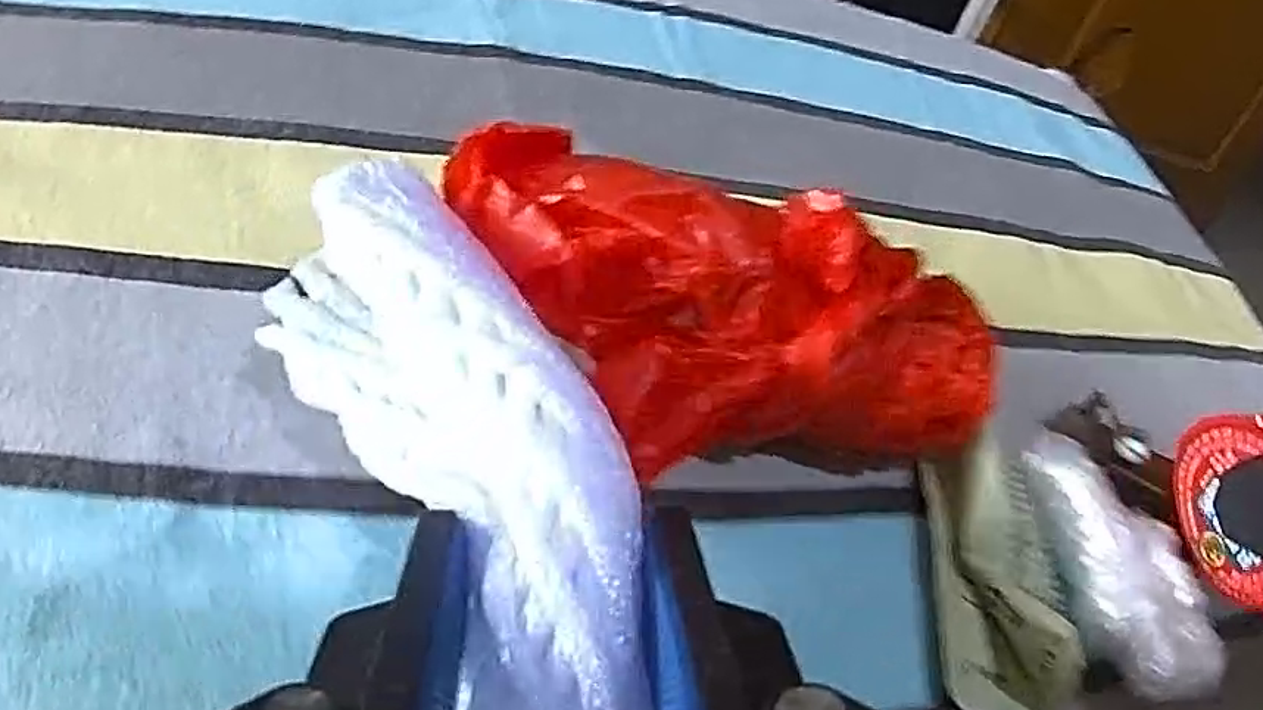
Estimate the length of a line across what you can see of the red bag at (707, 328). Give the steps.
True size ≈ 4.8 cm
Endpoints: (677, 462), (737, 198)
Size in the image = √((737 - 677)² + (462 - 198)²) = 271 px
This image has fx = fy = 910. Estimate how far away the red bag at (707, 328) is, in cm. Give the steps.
Distance = focal length · true size / size in the image = 910 · 4.8 / 271 = 16.1 cm
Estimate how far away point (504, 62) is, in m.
0.266
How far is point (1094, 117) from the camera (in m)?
0.393
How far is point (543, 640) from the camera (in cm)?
10.8
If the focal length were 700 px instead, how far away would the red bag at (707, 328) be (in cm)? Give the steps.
Distance = focal length · true size / size in the image = 700 · 4.8 / 271 = 12.4 cm
